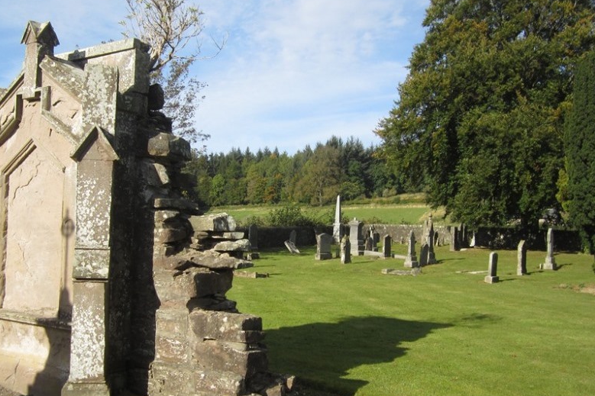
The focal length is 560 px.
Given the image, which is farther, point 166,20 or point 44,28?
point 166,20

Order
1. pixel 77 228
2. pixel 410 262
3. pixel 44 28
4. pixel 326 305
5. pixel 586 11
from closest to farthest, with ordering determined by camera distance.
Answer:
pixel 77 228 → pixel 44 28 → pixel 326 305 → pixel 410 262 → pixel 586 11

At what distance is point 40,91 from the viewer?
23.9 ft

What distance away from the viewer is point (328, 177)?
239 feet

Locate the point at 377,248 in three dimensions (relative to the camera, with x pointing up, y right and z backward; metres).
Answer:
(-2.96, 4.69, -33.00)

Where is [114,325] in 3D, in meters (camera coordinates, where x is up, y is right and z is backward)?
(-1.48, -2.13, -6.44)

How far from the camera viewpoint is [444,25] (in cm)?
3310

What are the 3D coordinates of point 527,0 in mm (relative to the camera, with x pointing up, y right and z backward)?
(11058, 12837, -31623)

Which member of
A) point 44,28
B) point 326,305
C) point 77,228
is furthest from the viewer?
point 326,305

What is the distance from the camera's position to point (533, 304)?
1538 centimetres

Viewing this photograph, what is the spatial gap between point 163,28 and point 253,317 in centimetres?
2378

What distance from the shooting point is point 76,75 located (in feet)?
22.7

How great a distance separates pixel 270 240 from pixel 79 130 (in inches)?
1106

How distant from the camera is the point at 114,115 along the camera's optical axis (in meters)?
6.48

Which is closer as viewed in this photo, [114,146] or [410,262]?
[114,146]

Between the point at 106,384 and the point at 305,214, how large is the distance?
115 ft

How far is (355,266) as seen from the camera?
956 inches

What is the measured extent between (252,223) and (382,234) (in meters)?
10.8

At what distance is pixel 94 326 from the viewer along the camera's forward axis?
20.1 feet

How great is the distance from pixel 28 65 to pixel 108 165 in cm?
245

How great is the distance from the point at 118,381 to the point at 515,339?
7641mm

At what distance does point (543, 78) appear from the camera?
30969 millimetres
